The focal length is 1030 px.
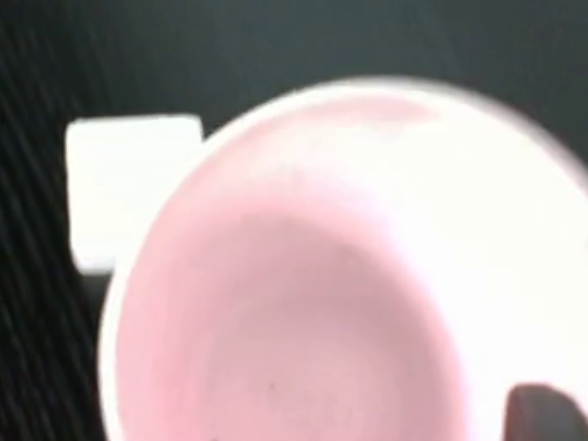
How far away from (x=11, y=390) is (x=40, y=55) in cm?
9.2

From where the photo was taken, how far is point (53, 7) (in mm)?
287

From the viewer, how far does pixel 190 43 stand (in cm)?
29.3

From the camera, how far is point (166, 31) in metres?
0.29

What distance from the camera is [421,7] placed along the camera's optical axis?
0.31 metres

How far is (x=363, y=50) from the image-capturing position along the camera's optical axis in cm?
30.5

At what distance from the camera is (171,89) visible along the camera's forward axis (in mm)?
287

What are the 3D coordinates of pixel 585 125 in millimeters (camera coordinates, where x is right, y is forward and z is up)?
(89, 316, 29)

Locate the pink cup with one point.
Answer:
[330, 349]

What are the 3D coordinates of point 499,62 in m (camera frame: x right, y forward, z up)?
(0.063, 0.315, 0.048)

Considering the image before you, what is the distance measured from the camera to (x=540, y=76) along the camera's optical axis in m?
0.32

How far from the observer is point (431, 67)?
0.31m
